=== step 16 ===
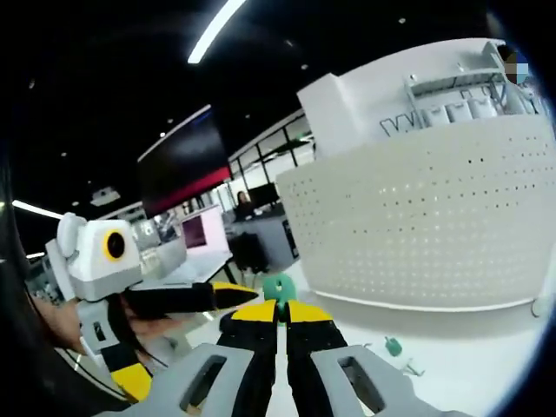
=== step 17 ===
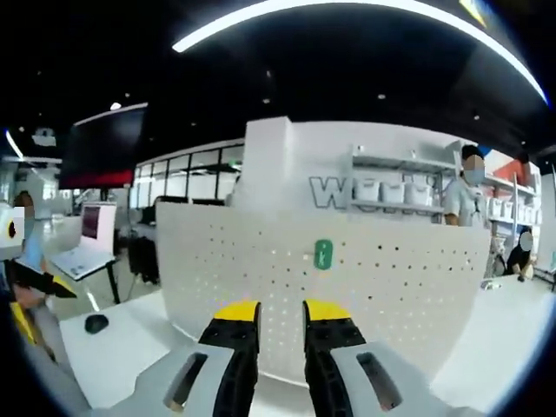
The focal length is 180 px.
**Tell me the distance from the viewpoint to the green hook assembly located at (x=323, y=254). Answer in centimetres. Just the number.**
25.1

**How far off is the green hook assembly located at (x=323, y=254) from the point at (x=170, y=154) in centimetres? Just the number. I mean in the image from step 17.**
575.2

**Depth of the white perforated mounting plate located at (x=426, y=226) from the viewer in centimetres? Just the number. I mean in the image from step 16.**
25.2

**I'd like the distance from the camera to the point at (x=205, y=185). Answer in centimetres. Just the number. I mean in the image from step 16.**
68.7

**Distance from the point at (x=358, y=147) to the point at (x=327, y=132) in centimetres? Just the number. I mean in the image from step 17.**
88.1

